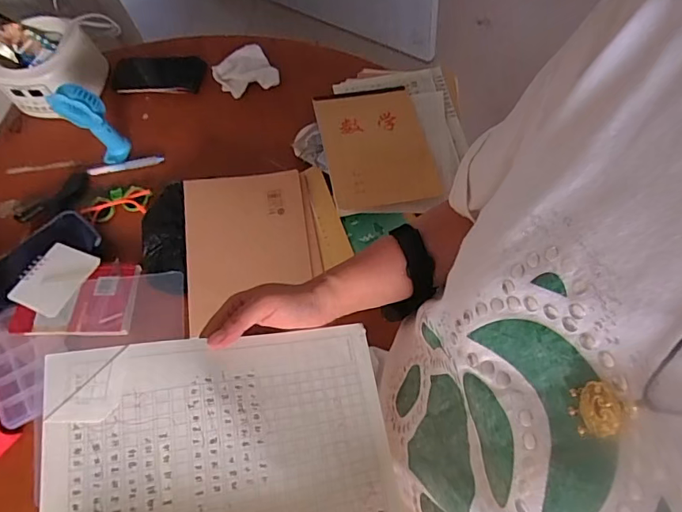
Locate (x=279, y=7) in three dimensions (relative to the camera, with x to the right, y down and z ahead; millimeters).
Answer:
(-253, -1045, 2008)

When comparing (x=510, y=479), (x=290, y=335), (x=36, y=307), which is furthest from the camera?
(x=36, y=307)

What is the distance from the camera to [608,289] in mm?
213

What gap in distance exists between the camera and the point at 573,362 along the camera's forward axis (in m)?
0.232

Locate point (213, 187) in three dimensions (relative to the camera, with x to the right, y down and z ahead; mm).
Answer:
(-199, -109, 765)

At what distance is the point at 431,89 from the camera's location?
84.7cm

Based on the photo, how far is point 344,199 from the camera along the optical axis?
74.2 centimetres

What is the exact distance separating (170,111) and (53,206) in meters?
0.252

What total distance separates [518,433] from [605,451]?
4.6 centimetres

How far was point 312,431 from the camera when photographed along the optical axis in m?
0.405

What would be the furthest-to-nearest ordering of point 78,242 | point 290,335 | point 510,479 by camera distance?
point 78,242
point 290,335
point 510,479

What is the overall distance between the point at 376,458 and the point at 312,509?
0.066m

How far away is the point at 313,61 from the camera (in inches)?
35.46

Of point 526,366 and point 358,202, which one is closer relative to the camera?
point 526,366

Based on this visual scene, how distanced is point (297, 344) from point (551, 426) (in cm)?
24.8

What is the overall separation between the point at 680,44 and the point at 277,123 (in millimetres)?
752

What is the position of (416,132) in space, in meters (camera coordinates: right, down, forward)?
(0.132, -0.214, 0.814)

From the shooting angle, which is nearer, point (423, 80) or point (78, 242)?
point (78, 242)

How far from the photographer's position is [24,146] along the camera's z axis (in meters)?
0.891

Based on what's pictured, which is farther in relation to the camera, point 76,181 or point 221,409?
point 76,181

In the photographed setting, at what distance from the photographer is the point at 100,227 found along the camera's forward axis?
785 mm

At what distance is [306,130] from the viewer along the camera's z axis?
2.698ft

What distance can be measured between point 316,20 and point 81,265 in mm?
1509
